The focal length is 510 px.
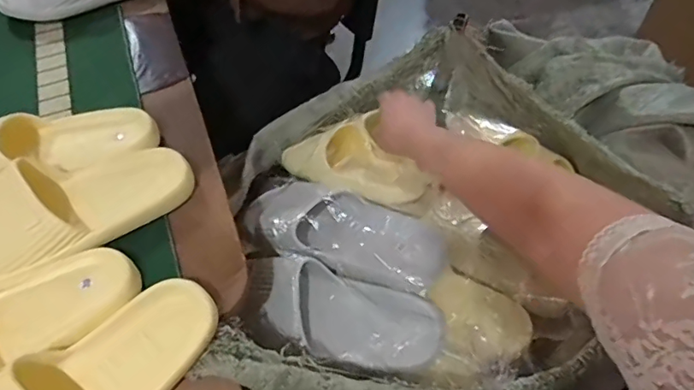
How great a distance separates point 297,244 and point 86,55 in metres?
0.414

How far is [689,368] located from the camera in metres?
0.244

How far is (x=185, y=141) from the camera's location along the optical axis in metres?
0.609

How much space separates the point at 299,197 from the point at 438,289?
0.210m

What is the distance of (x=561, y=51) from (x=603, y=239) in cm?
59.4

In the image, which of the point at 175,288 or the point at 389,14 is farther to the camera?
the point at 389,14

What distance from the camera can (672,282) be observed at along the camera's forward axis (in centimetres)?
27.1

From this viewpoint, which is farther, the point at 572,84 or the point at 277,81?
the point at 277,81

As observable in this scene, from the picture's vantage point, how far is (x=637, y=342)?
10.92 inches

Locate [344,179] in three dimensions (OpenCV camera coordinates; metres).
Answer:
(-0.004, -0.021, 0.689)

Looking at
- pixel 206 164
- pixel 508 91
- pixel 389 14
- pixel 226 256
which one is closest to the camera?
pixel 226 256

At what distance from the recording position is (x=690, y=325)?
0.250 meters

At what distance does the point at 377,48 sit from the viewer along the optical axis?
1965mm

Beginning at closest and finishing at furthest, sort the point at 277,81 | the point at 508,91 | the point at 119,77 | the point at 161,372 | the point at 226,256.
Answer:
the point at 161,372 → the point at 226,256 → the point at 119,77 → the point at 508,91 → the point at 277,81

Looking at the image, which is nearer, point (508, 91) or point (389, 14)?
point (508, 91)

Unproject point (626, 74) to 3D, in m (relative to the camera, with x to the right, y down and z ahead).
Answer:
(0.416, -0.179, 0.762)

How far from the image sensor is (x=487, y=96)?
79.4 cm

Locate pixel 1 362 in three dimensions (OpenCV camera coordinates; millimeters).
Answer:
(-295, 143, 437)

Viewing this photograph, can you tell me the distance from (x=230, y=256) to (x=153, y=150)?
0.158 meters

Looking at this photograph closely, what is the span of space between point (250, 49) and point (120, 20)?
225 mm

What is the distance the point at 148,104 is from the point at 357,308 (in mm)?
363

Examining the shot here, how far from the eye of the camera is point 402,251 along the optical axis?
23.82 inches

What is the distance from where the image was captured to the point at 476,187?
48.9 cm
